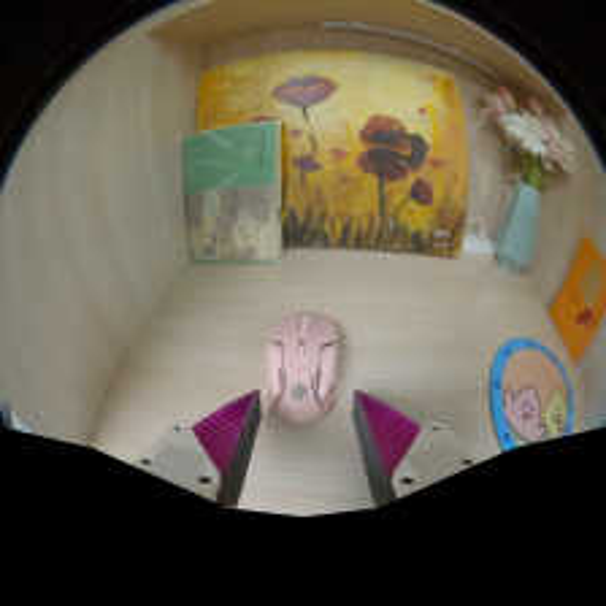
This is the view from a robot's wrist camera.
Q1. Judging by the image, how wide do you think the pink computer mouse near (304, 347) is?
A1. ~57 millimetres.

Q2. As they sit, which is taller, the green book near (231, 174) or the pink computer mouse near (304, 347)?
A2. The green book.

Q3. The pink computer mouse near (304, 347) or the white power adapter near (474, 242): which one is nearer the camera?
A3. The pink computer mouse.

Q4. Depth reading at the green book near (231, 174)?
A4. ~322 millimetres.

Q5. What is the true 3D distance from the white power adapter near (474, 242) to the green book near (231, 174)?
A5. ~492 millimetres.

